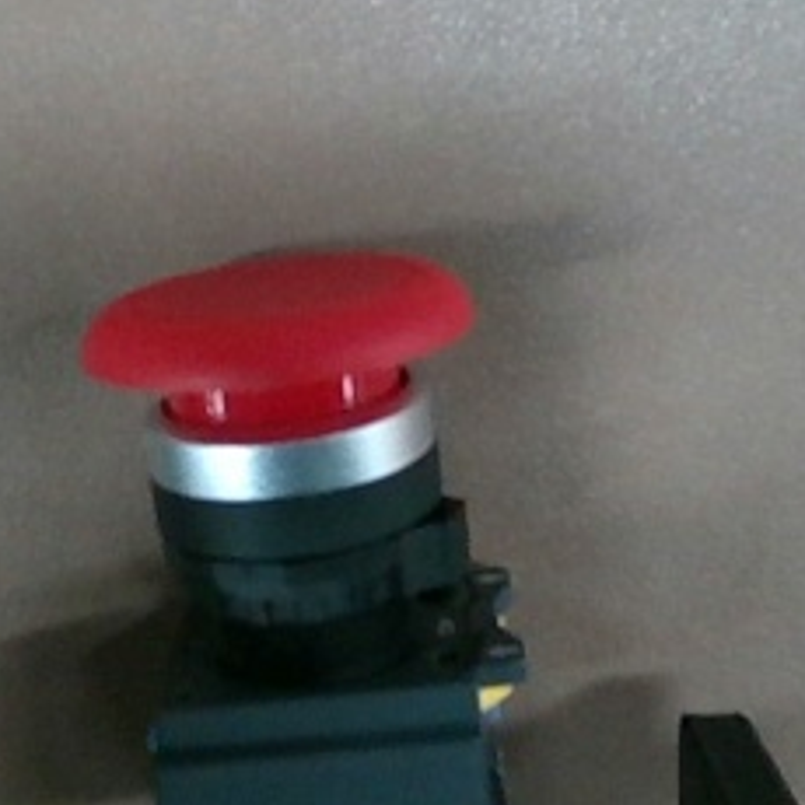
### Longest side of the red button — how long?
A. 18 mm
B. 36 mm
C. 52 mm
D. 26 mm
B

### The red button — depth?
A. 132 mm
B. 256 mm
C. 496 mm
A

